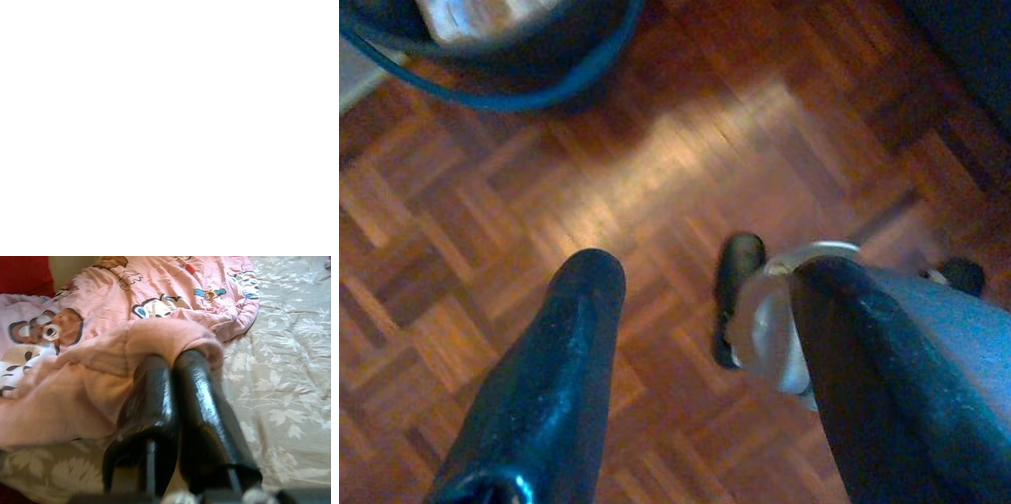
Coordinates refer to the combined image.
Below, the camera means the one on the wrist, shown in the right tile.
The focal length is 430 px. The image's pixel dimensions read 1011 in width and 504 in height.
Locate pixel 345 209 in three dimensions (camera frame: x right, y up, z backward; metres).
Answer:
(-0.515, 0.067, -0.658)

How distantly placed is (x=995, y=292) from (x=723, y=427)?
17.99 inches

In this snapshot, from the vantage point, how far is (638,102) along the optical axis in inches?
24.93

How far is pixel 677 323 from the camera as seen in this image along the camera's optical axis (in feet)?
2.101

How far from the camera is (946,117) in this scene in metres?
0.613

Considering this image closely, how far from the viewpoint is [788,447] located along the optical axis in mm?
633

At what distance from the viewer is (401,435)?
660 mm

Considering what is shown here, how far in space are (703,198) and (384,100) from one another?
0.519 metres

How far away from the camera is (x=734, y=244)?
23.98 inches

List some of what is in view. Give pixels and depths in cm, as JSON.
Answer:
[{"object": "wooden floor", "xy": [601, 157], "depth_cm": 64.0}]

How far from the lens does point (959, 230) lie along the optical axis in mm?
619

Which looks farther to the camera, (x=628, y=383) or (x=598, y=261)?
(x=628, y=383)

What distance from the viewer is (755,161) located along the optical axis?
62.8 centimetres

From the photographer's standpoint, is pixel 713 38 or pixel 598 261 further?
pixel 713 38

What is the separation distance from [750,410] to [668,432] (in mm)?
130

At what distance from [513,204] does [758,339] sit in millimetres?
520

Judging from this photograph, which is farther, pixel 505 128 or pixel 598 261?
pixel 505 128

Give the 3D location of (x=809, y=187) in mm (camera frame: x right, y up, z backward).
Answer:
(205, 97, -626)
